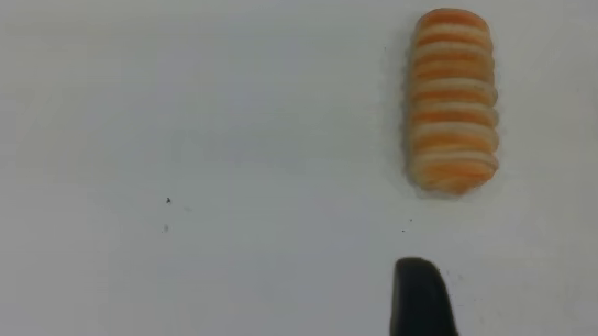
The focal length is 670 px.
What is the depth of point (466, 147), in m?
0.457
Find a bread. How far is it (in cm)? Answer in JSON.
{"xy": [452, 101], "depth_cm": 47.2}
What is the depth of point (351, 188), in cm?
47.9
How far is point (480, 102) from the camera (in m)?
0.475
